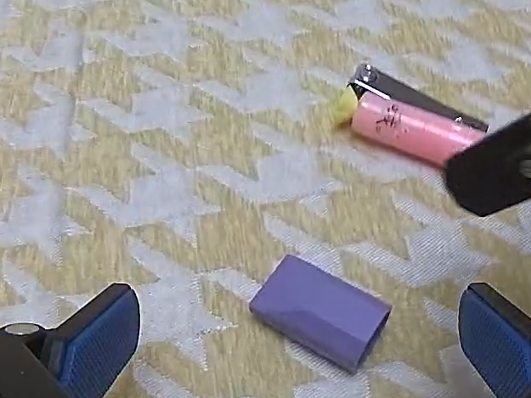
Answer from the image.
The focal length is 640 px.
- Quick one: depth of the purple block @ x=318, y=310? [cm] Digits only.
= 17.4
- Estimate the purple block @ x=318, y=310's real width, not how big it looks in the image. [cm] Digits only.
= 2.1
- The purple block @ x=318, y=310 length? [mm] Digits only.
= 36
